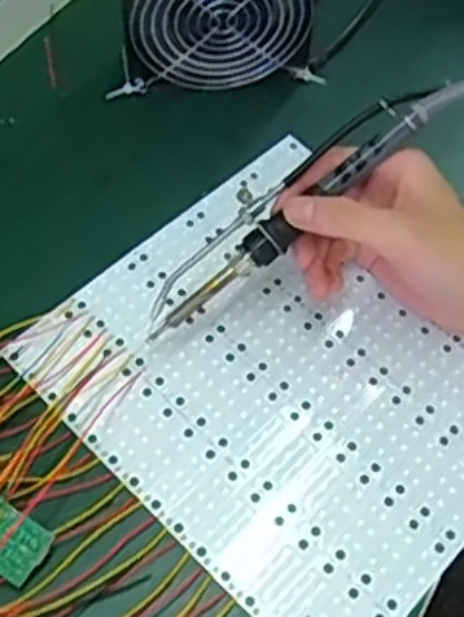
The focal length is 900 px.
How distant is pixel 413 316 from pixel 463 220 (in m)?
0.070

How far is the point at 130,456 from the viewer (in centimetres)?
46.1

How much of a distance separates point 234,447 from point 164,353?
65 millimetres

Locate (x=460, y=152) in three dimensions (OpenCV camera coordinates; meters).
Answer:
(0.142, -0.097, 0.551)

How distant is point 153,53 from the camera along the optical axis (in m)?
0.558

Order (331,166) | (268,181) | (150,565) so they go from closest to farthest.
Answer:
(150,565) → (331,166) → (268,181)

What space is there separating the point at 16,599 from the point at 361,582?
159 millimetres

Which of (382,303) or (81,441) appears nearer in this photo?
(81,441)

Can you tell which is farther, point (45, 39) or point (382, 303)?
point (45, 39)

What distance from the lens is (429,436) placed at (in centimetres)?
47.6

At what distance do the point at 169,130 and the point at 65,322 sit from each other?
6.41 inches

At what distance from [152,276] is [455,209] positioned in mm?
173

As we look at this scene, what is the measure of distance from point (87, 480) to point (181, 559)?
0.061 metres

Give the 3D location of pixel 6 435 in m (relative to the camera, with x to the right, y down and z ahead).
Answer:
(-0.112, 0.063, 0.460)

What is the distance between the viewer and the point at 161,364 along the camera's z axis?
19.22 inches

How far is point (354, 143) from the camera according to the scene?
494 millimetres

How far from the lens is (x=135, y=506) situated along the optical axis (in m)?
0.449

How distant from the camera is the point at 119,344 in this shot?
49.2 cm

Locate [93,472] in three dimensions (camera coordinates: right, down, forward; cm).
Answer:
(-6.8, 8.1, 45.7)

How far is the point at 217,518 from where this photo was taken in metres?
0.447

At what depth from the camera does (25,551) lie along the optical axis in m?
0.423

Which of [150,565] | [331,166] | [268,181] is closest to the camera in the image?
[150,565]
